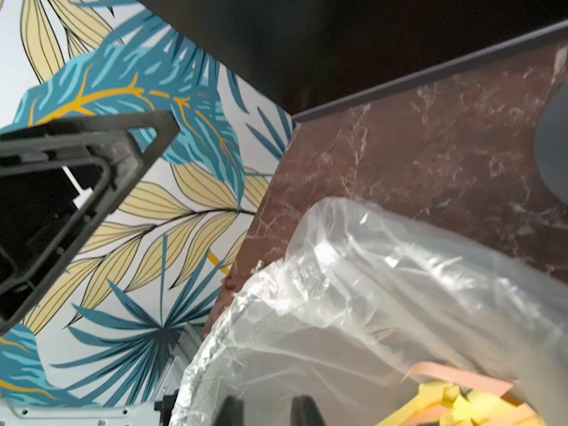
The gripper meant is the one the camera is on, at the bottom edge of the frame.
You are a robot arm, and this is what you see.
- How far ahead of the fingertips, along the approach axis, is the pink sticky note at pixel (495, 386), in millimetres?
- 110mm
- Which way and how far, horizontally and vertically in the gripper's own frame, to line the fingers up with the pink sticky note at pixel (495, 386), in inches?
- right 6.5in, then down 4.9in
